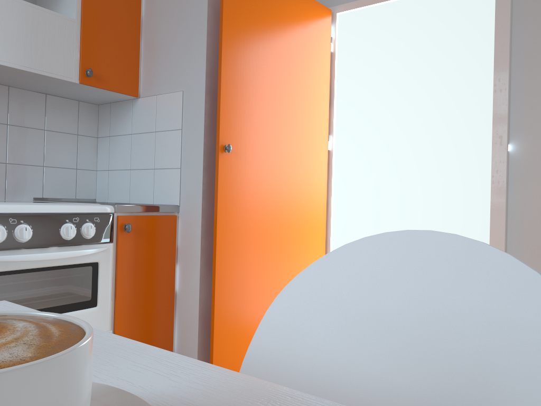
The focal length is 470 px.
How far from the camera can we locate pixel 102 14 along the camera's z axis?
88.3 inches

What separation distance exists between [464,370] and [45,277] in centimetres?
165

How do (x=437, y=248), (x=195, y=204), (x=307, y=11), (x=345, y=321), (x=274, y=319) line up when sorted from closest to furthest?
(x=437, y=248) < (x=345, y=321) < (x=274, y=319) < (x=195, y=204) < (x=307, y=11)

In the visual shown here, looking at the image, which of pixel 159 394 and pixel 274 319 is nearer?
pixel 159 394

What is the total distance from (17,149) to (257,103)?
1192mm

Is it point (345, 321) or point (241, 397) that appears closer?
point (241, 397)

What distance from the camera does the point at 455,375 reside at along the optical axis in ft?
1.21

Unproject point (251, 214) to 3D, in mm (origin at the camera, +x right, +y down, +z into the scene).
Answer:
(-25, 82, 2250)

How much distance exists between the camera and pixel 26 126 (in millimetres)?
2319

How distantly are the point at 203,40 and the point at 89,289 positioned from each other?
1.21 m

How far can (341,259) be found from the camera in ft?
1.73

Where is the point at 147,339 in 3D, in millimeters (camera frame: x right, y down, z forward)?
(-488, 634, 2101)

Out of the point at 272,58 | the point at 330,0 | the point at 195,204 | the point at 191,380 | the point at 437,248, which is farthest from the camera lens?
the point at 330,0

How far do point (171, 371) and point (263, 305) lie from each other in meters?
2.05

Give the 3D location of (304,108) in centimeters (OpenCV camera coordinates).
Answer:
(26, -49, 256)

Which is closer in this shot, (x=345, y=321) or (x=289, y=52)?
(x=345, y=321)

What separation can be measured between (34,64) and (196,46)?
0.71 m

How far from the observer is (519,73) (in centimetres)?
221

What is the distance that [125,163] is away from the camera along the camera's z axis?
2.49 metres

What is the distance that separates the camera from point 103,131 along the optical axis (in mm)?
2612

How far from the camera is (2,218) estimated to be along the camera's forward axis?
158 cm

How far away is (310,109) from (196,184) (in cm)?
83

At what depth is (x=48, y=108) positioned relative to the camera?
94.9 inches
